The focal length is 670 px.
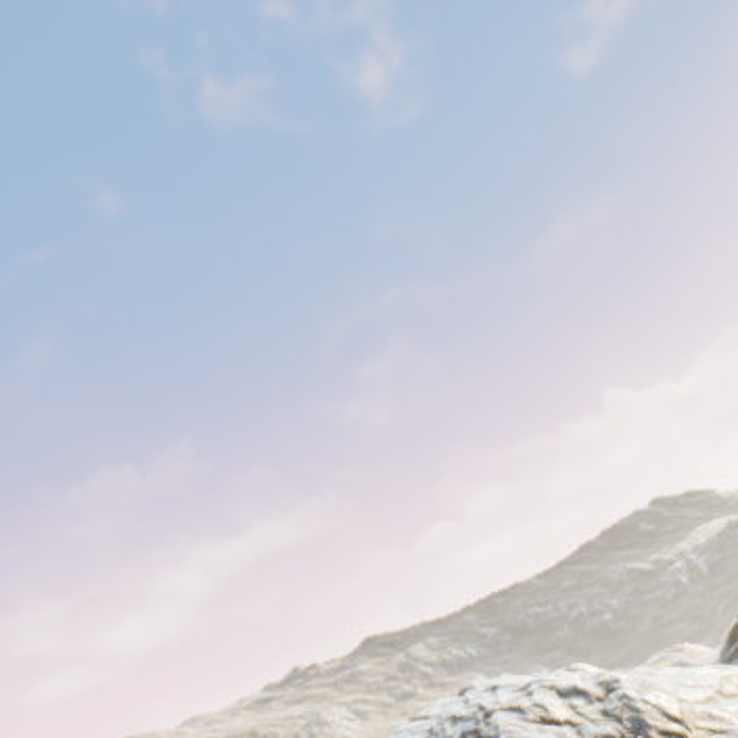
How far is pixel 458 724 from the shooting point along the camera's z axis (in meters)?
20.6

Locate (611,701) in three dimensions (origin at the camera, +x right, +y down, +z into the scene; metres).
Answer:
(7.18, 9.56, 19.01)

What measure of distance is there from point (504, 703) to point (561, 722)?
294cm

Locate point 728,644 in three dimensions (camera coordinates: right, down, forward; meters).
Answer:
(17.55, 13.31, 30.61)

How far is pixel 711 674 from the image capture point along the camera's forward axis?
24149 mm

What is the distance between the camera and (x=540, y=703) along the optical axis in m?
19.9

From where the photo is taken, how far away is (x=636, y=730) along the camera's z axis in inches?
668

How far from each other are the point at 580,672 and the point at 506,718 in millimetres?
4552

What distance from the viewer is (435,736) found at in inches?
800

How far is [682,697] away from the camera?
19.5 meters

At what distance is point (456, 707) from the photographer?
22.5m

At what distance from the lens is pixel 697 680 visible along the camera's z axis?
77.7ft

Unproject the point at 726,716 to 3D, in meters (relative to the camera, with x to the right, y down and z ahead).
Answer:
(9.75, 9.34, 17.22)

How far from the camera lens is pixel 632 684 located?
19616 millimetres
